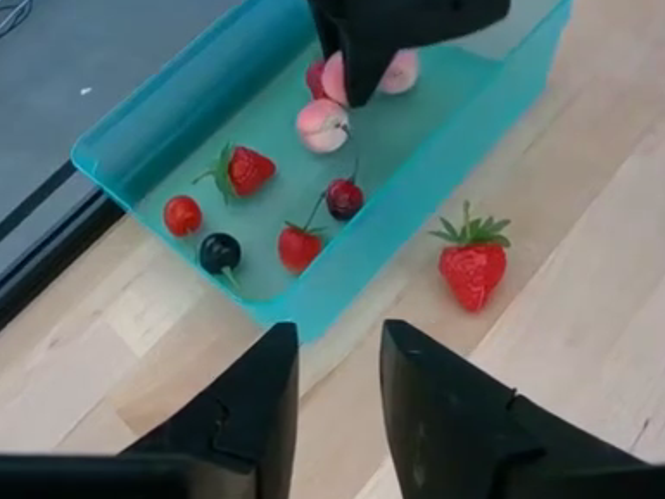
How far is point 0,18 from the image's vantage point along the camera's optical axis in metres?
2.352

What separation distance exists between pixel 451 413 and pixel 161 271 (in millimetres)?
302

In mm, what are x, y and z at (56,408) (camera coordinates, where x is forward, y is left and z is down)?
(308, 161, 92)

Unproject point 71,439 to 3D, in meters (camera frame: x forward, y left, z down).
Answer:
(0.295, 0.145, 0.106)

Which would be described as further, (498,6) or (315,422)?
(315,422)

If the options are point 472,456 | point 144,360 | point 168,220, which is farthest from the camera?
point 168,220

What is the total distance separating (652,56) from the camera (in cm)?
36.4

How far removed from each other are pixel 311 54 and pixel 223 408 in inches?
15.56

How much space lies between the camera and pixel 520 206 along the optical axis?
0.323 m

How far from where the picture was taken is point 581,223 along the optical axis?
310mm

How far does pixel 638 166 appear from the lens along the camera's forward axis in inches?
12.70

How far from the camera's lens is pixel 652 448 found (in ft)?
0.805

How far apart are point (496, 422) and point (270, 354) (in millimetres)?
35

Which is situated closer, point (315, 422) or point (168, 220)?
point (315, 422)

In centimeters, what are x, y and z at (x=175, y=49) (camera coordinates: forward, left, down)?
(193.6, 56.1, -71.1)

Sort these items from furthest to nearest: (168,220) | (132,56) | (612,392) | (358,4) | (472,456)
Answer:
(132,56) > (168,220) > (612,392) > (358,4) > (472,456)

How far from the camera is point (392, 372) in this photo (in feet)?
0.305

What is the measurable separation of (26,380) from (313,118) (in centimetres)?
23.9

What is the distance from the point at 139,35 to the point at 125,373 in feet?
6.636

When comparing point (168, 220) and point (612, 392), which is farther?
point (168, 220)

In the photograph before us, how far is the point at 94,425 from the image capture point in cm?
29.8

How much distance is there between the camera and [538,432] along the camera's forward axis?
0.066 m

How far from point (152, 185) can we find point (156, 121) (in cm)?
4.5
